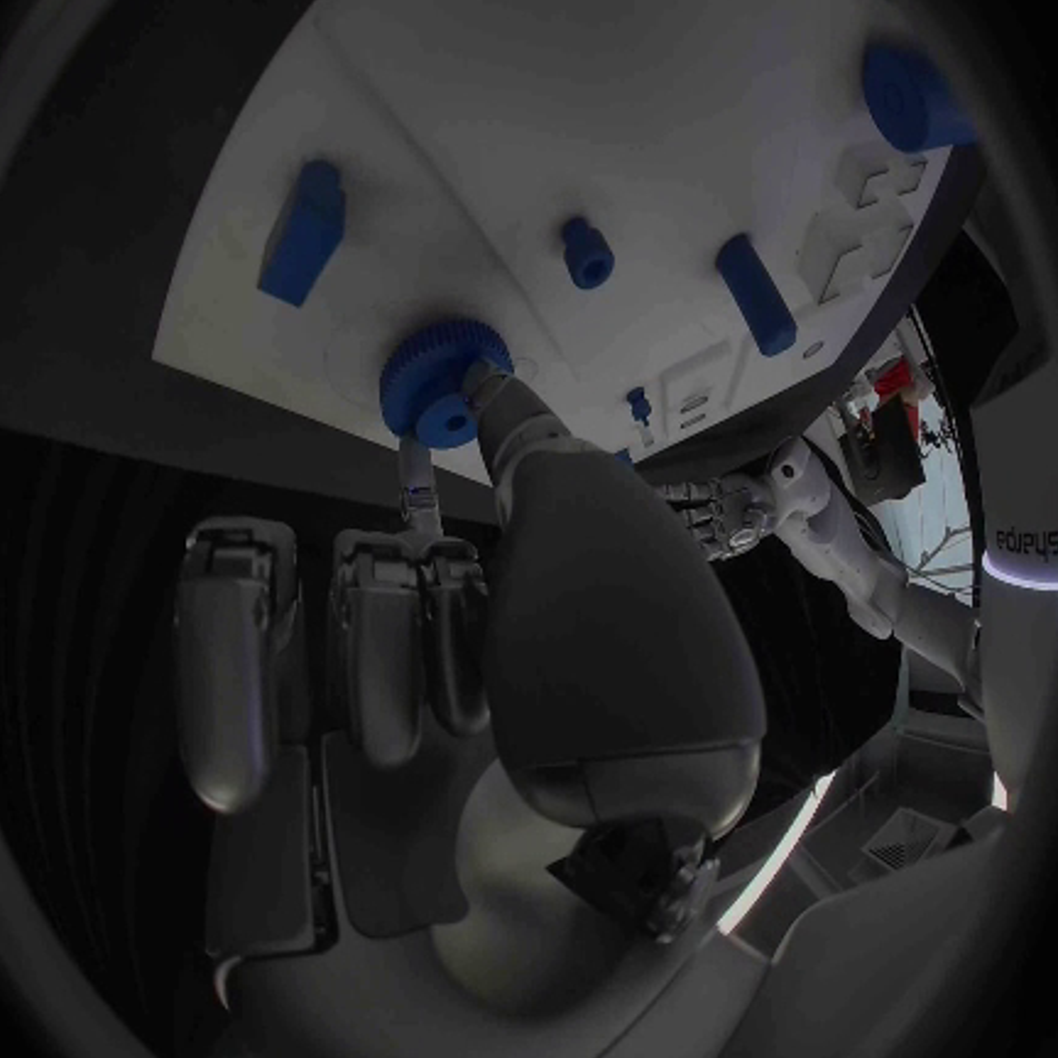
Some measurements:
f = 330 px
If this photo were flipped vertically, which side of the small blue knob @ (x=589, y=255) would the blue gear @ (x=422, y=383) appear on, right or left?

left

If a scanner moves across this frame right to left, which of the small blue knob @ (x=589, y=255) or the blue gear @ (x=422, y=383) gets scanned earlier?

the small blue knob

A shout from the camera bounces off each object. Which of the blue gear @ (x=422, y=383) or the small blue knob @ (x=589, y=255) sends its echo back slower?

the blue gear

